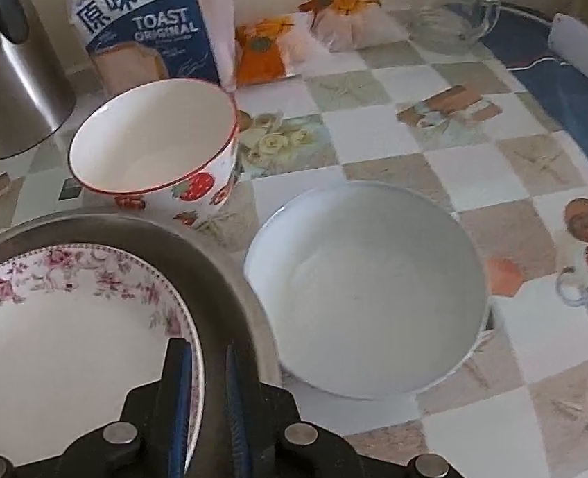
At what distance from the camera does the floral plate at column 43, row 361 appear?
0.195 metres
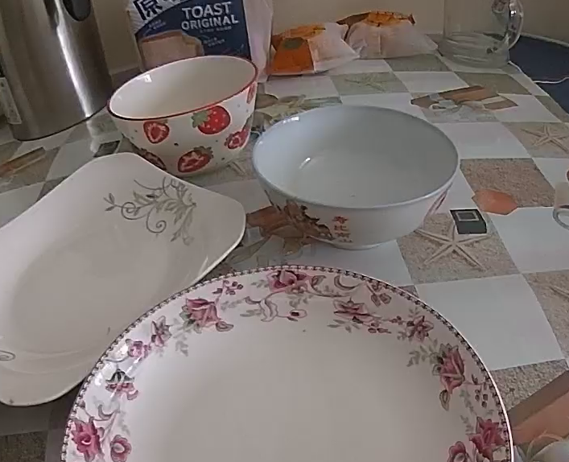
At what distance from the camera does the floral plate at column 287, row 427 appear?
0.202 metres
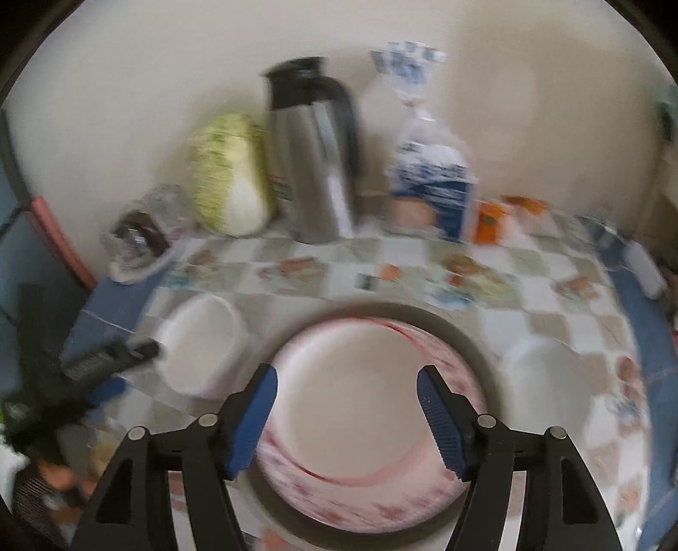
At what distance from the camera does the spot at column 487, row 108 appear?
0.330 metres
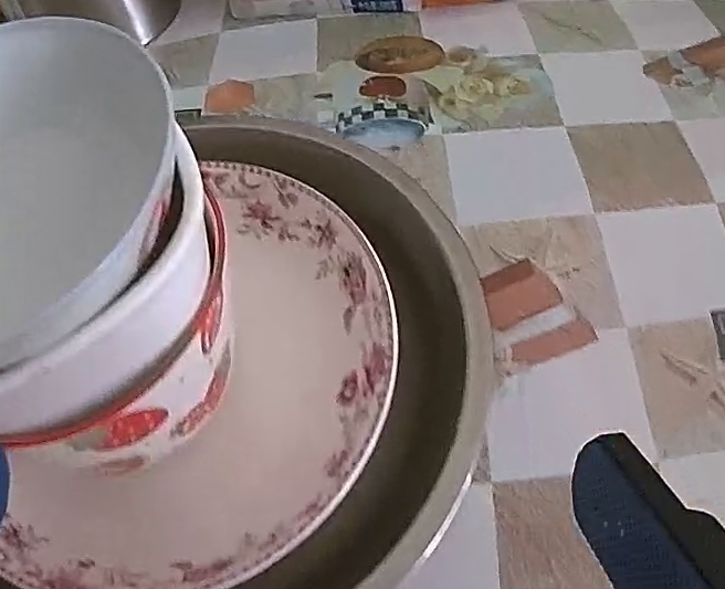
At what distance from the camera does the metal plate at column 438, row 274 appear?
0.229 metres
